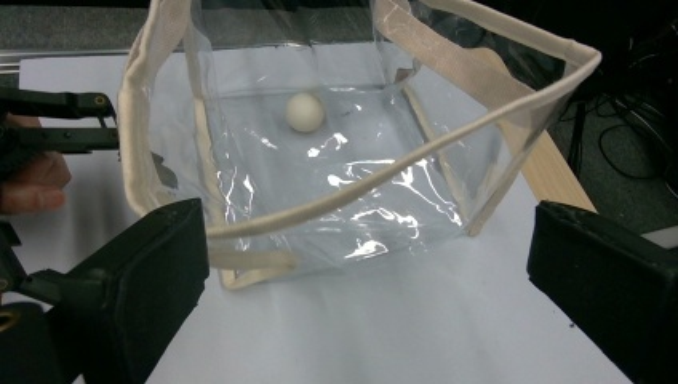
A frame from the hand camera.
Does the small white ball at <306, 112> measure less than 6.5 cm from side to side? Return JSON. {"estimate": true}
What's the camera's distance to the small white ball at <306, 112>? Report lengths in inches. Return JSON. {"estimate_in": 14.7}
